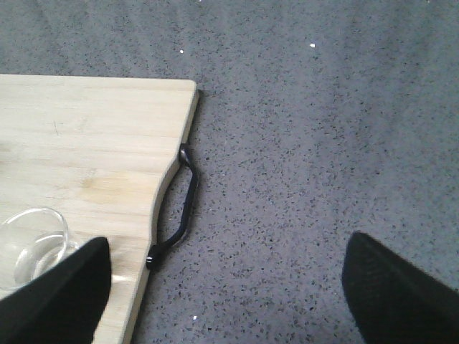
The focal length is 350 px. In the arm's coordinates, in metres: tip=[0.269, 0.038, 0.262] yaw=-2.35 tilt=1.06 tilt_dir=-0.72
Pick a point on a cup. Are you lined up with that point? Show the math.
Cup: at (36, 240)
Where the gripper would land if lowered straight down: below the image
Error right in the image ≈ -0.163 m
Error up in the image ≈ 0.081 m
Image right, in the arm's axes = (cos(yaw), sin(yaw)) = (cos(-2.35), sin(-2.35)) = (-0.703, -0.711)
Image up, in the arm's axes = (-sin(yaw), cos(yaw)) = (0.711, -0.703)
Move = error right * image right + error up * image up = -0.163 * (-0.703, -0.711) + 0.081 * (0.711, -0.703) = (0.172, 0.059) m
Target = tip + move = (0.269, 0.038) + (0.172, 0.059) = (0.441, 0.097) m
Distance to move = sqrt(0.172^2 + 0.059^2) = 0.182 m
Lined up (within 0.02 m)? 0.182 >= 0.02, so no
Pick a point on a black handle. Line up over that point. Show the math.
Black handle: at (156, 251)
Where the gripper would land if lowered straight down: below the image
Error right in the image ≈ -0.070 m
Error up in the image ≈ 0.067 m
Image right, in the arm's axes = (cos(yaw), sin(yaw)) = (cos(-2.35), sin(-2.35)) = (-0.703, -0.711)
Image up, in the arm's axes = (-sin(yaw), cos(yaw)) = (0.711, -0.703)
Move = error right * image right + error up * image up = -0.070 * (-0.703, -0.711) + 0.067 * (0.711, -0.703) = (0.097, 0.003) m
Target = tip + move = (0.269, 0.038) + (0.097, 0.003) = (0.366, 0.041) m
Distance to move = sqrt(0.097^2 + 0.003^2) = 0.097 m
Lined up before moving (within 0.02 m)? 0.097 >= 0.02, so no
